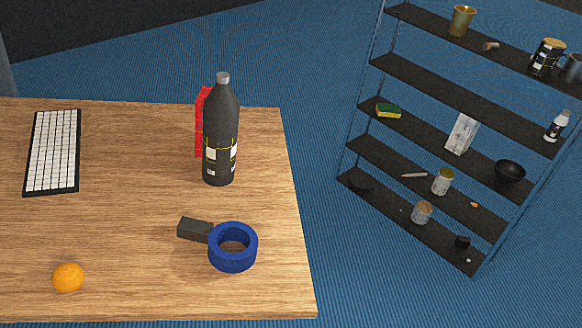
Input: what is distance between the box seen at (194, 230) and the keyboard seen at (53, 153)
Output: 0.48m
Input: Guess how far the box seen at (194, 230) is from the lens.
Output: 1.03m
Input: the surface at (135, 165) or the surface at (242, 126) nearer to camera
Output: the surface at (135, 165)
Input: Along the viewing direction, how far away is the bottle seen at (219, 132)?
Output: 1.09m
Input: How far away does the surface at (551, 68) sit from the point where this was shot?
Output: 1.60m
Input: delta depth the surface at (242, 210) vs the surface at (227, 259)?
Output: 0.18m
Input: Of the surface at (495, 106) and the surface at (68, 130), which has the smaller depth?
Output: the surface at (68, 130)
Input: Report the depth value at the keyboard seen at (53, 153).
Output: 1.19m
